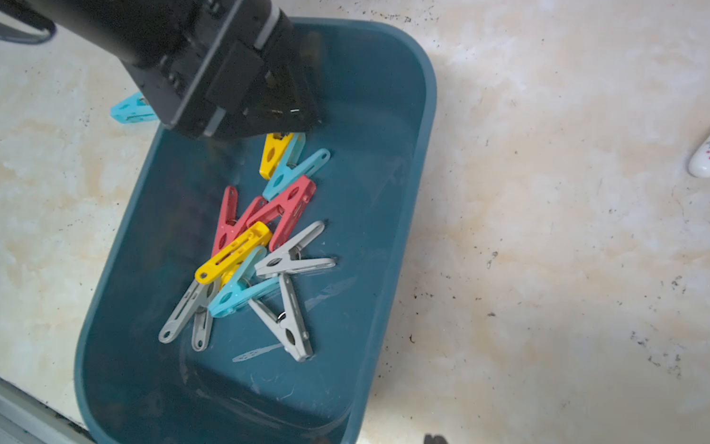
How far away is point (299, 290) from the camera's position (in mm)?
224

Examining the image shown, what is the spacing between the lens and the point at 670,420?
0.145 meters

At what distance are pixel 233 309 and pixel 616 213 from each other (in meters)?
0.257

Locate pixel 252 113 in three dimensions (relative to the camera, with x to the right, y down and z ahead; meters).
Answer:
(-0.051, -0.051, 0.174)

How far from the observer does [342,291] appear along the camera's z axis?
215 millimetres

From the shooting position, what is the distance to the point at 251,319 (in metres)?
0.227

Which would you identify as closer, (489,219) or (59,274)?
(489,219)

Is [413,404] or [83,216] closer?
[413,404]

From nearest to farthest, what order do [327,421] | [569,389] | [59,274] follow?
[569,389] → [327,421] → [59,274]

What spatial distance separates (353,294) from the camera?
21.2 centimetres

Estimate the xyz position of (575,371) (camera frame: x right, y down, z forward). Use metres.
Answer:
(0.125, 0.079, 0.164)

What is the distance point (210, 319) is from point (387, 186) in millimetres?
156

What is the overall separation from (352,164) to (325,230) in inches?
1.97

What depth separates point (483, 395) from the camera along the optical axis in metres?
0.173

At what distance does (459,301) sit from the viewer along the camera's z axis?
192 mm

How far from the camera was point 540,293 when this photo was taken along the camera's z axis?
0.181 meters

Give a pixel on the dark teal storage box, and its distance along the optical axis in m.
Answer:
[364, 205], 0.229 m

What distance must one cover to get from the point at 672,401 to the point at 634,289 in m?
0.056
